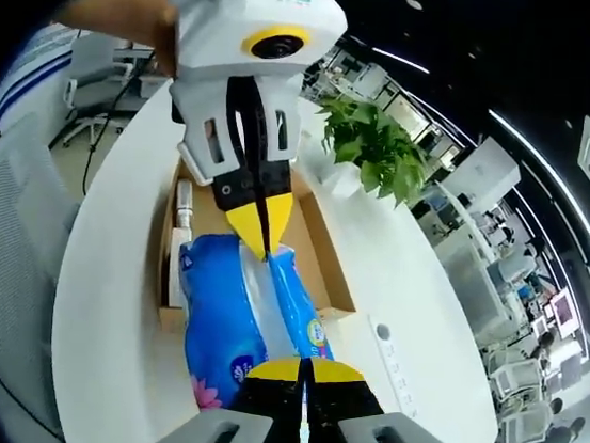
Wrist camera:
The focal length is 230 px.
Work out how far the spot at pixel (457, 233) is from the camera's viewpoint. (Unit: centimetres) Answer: 244 centimeters.
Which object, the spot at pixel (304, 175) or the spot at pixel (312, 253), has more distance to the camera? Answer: The spot at pixel (304, 175).
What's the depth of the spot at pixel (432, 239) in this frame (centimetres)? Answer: 349 centimeters.
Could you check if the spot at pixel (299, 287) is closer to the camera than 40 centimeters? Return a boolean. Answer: True
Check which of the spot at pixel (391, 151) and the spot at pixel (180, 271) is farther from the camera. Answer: The spot at pixel (391, 151).
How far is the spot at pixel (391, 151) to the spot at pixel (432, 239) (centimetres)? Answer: 371 centimeters.
